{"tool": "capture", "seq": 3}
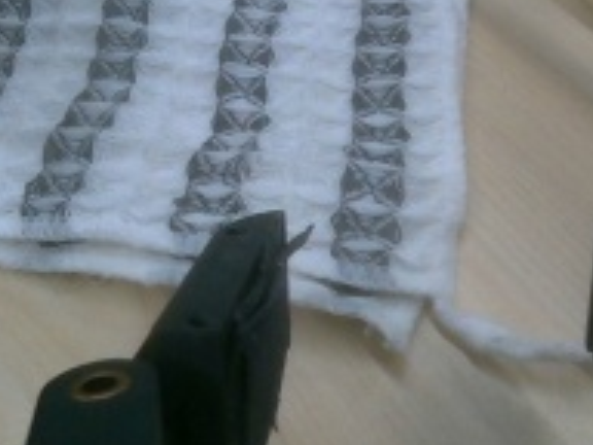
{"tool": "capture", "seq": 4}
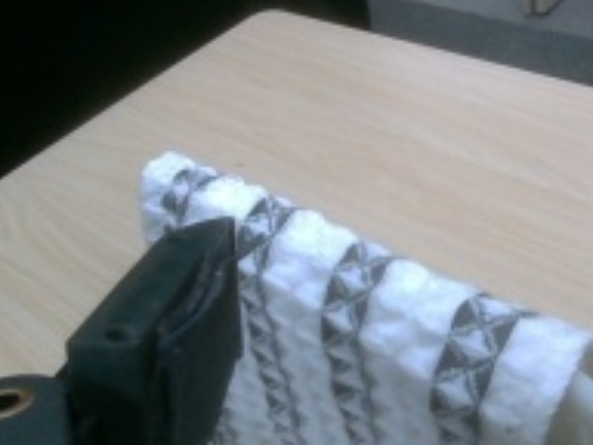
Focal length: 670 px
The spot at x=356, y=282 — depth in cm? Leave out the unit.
15.5

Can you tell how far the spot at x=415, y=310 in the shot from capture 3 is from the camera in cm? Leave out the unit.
14.0

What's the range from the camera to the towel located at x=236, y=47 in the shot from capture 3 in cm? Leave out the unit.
17.9

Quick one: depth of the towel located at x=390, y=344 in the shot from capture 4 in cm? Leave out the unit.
14.8

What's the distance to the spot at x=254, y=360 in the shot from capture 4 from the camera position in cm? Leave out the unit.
20.4

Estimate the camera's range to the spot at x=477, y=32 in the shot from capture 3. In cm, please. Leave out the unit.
18.1

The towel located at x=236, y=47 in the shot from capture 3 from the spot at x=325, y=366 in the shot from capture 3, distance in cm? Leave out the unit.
8.9

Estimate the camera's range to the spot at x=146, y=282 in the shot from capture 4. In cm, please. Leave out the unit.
8.2

